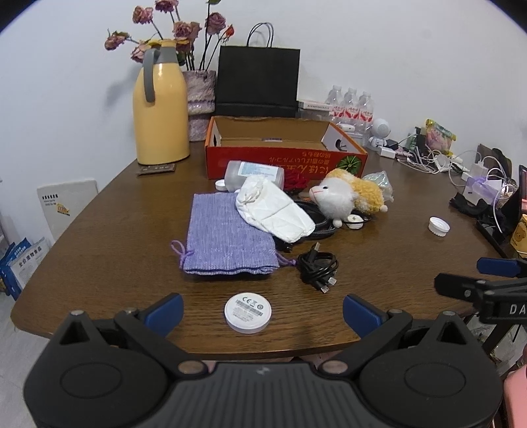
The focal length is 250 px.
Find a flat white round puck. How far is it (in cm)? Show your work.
Location: (249, 312)
Opposite edges: (224, 313), (271, 313)
Apparent size = 271 - 224 = 47 px
Real size ≈ 4.1 cm
Distance = focal length · real size / apparent size = 250 · 4.1 / 47 = 21.8 cm
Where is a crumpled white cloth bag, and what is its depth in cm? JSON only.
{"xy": [273, 210], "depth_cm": 29.5}
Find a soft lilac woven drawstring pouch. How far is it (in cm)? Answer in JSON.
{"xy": [224, 243], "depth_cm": 24.3}
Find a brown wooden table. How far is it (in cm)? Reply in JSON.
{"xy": [98, 237], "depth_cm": 28.8}
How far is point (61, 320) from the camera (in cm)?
17.2
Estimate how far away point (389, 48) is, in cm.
64.2
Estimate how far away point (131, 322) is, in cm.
8.0
